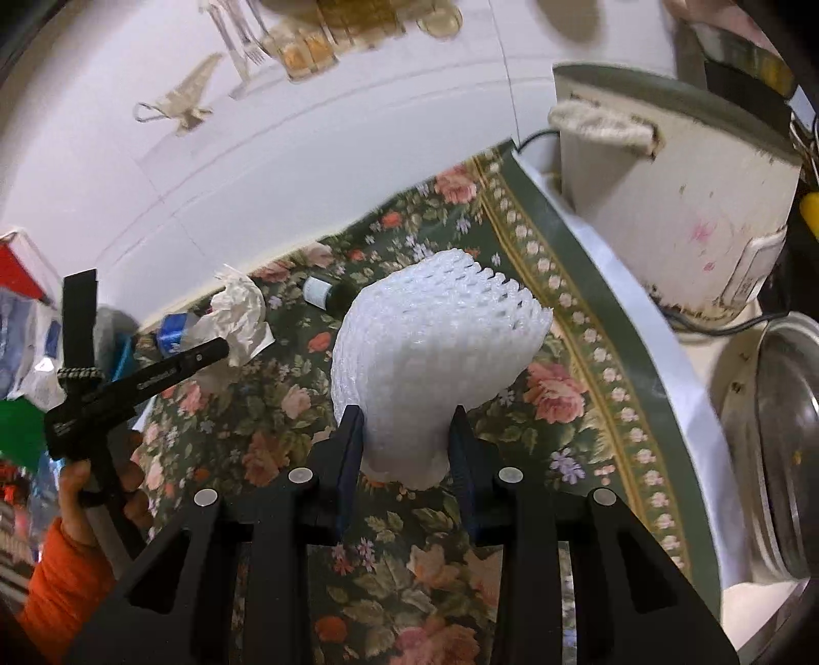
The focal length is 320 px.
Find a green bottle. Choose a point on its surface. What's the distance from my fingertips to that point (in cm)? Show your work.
Where the fingertips would meet: at (403, 424), depth ≈ 12.9 cm
Green bottle: at (331, 294), depth ≈ 30.7 cm
Forward = object depth - fingertip depth = 30.7 - 12.9 = 17.8 cm
Right of the fingertips ≈ -7.0 cm
Down from the fingertips ≈ -8.0 cm
Total distance = sqrt(forward^2 + right^2 + down^2) = sqrt(17.8^2 + (-7.0)^2 + (-8.0)^2) = 20.7 cm
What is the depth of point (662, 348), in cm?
17.4
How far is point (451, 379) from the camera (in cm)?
12.1
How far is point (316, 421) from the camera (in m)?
0.264
